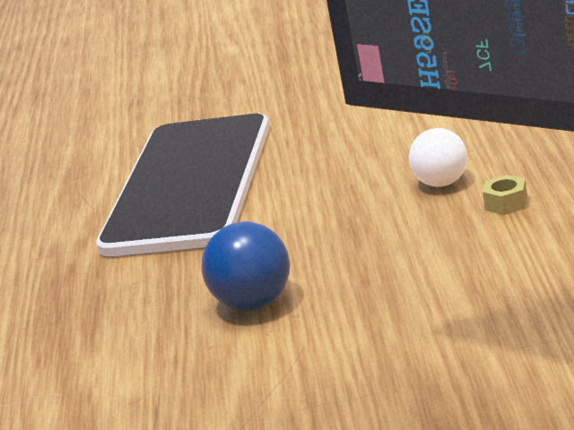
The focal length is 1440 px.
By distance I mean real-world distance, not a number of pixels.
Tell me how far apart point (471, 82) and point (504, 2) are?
0.036 meters

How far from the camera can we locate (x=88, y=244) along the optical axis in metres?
0.738

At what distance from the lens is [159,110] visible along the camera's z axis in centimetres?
88.1

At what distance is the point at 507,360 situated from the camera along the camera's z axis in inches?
22.67

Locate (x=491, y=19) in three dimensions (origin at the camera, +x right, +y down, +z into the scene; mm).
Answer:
(70, -67, 492)

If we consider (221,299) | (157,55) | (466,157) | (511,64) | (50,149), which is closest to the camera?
(511,64)

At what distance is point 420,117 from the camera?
79.9cm

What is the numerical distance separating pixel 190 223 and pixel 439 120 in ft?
0.528

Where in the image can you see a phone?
(185,185)

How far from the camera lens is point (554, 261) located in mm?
637

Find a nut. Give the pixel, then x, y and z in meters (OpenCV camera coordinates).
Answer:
(505, 194), at (0.103, -0.010, 0.678)

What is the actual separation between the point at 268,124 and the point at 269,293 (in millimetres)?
207

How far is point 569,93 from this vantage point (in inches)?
19.21

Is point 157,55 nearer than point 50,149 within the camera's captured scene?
No

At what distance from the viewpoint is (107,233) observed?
2.382 feet

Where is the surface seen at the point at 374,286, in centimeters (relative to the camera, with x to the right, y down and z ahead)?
(3.9, 3.2, 64.7)

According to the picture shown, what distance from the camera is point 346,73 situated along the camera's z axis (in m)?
0.545

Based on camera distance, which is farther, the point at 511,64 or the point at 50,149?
the point at 50,149

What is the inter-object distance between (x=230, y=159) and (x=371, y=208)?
10.0 centimetres
